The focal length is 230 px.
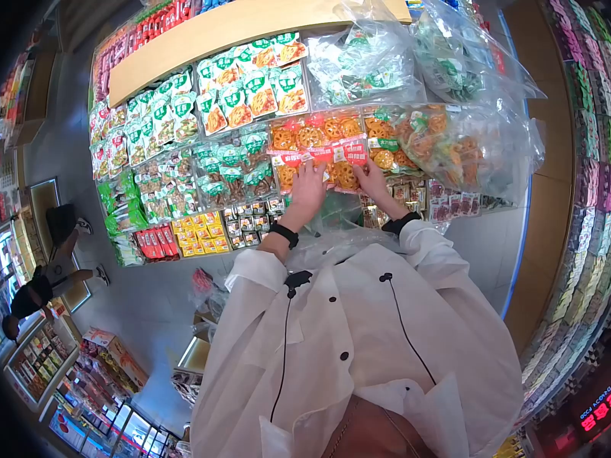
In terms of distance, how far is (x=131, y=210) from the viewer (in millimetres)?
769

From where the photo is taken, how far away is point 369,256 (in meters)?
0.451

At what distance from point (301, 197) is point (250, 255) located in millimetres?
200

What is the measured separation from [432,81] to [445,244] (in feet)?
1.181

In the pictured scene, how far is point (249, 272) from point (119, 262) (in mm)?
1224

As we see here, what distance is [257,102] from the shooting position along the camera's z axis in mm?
445

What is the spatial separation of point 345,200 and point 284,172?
0.919 feet

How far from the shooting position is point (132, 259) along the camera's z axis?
3.250ft

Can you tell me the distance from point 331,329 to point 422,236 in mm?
279

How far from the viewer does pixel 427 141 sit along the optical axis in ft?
1.658

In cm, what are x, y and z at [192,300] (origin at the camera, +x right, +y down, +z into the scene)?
(-96.4, 59.3, 173.6)

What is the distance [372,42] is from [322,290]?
1.729 feet

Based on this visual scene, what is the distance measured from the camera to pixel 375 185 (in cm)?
52.2

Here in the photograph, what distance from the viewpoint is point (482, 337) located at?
0.215 metres

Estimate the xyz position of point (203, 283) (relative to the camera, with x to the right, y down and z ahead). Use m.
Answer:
(-0.850, 0.448, 1.771)

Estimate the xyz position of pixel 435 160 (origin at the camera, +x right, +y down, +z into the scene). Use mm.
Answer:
(325, -174, 508)

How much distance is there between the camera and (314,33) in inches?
17.21

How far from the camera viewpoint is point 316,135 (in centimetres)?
58.6

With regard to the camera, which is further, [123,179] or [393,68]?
[123,179]
